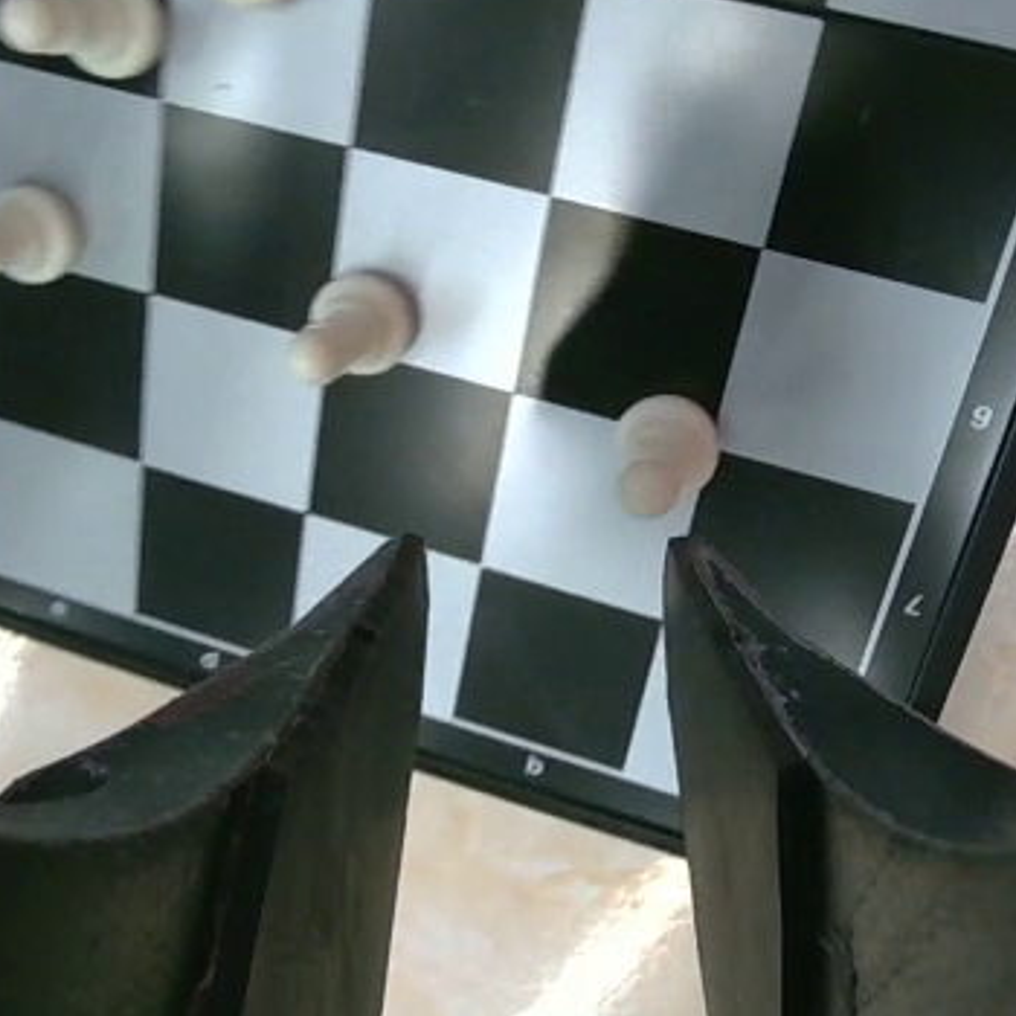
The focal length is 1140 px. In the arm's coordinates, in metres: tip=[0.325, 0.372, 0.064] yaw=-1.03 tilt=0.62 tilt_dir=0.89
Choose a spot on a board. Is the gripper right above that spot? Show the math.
Board: pixel (732, 47)
Where the gripper would land: (597, 476)
Offset right in the picture: about 0.018 m
Offset up in the picture: about 0.065 m
Picture right, in the arm's axes = (cos(yaw), sin(yaw)) = (cos(-1.03), sin(-1.03)) = (0.515, -0.857)
Picture up, in the arm's axes = (-sin(yaw), cos(yaw)) = (0.857, 0.515)
Move = offset right * picture right + offset up * picture up = 0.018 * (0.515, -0.857) + 0.065 * (0.857, 0.515) = (0.065, 0.018) m
New position = tip + move = (0.325, 0.372) + (0.065, 0.018) = (0.390, 0.390) m
Distance to move = sqrt(0.065^2 + 0.018^2) = 0.067 m
Lined up (within 0.02 m)? 0.067 >= 0.02, so no
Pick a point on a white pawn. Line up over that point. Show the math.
White pawn: pixel (100, 18)
Where the gripper would land: (597, 476)
Offset right in the picture: about -0.073 m
Offset up in the picture: about 0.068 m
Picture right, in the arm's axes = (cos(yaw), sin(yaw)) = (cos(-1.03), sin(-1.03)) = (0.515, -0.857)
Picture up, in the arm's axes = (-sin(yaw), cos(yaw)) = (0.857, 0.515)
Move = offset right * picture right + offset up * picture up = -0.073 * (0.515, -0.857) + 0.068 * (0.857, 0.515) = (0.021, 0.098) m
New position = tip + move = (0.325, 0.372) + (0.021, 0.098) = (0.346, 0.470) m
Distance to move = sqrt(0.021^2 + 0.098^2) = 0.100 m
Lined up before the move (within 0.02 m)? 0.100 >= 0.02, so no
